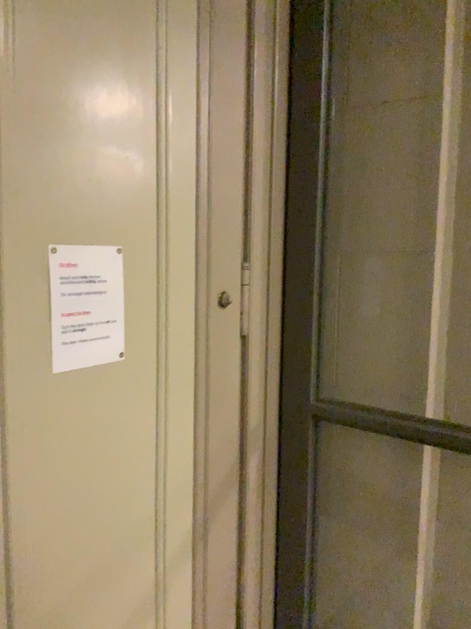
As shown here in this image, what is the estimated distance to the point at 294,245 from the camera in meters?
1.82

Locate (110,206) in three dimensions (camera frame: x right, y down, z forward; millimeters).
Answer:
(-307, -250, 1287)

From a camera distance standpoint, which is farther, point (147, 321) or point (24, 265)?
point (147, 321)

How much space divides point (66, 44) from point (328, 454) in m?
1.62

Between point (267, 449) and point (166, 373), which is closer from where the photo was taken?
point (166, 373)

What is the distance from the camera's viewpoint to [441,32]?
172 centimetres

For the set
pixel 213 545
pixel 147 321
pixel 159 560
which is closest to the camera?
pixel 147 321

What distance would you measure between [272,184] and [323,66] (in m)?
0.41

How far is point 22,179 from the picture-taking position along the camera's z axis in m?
1.11

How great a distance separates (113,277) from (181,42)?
0.66 metres

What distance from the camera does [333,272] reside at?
6.13 ft

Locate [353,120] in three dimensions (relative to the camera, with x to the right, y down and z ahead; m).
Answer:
(0.43, -0.67, 1.87)

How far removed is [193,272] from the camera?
1509 mm

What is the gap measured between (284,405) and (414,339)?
517 mm

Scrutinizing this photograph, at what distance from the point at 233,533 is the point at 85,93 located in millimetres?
1437

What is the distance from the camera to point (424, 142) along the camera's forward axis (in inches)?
69.4

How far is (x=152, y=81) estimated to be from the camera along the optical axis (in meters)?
1.35

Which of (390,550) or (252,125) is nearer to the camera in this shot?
(252,125)

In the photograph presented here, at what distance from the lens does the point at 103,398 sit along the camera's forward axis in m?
1.32

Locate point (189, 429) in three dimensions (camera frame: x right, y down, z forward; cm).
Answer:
(-14, 36, 156)

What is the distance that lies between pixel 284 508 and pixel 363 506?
30cm

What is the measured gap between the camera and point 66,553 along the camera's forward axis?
126 cm

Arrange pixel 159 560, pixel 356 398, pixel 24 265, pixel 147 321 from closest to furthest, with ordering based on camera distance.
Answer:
1. pixel 24 265
2. pixel 147 321
3. pixel 159 560
4. pixel 356 398
